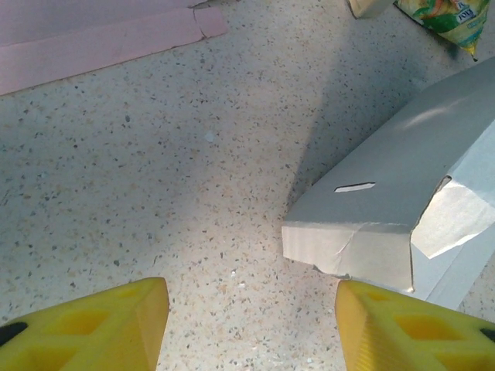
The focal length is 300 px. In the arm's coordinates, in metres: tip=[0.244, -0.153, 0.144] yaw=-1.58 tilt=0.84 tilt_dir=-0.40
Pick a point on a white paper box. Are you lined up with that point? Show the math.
White paper box: at (403, 212)
Where the gripper would land if lowered straight down: (177, 282)
Gap right in the image ≈ 0.080 m
Gap up in the image ≈ 0.034 m
Image right, in the arm's axes = (cos(yaw), sin(yaw)) = (cos(-1.58), sin(-1.58)) = (-0.009, -1.000)
Image up, in the arm's axes = (-sin(yaw), cos(yaw)) = (1.000, -0.009)
Move = gap right * image right + gap up * image up = 0.080 * (-0.009, -1.000) + 0.034 * (1.000, -0.009) = (0.033, -0.080) m
New position = tip + move = (0.244, -0.153) + (0.033, -0.080) = (0.277, -0.233) m
Length of the move = sqrt(0.033^2 + (-0.080)^2) = 0.087 m
Lined up (within 0.02 m)? 0.087 >= 0.02, so no
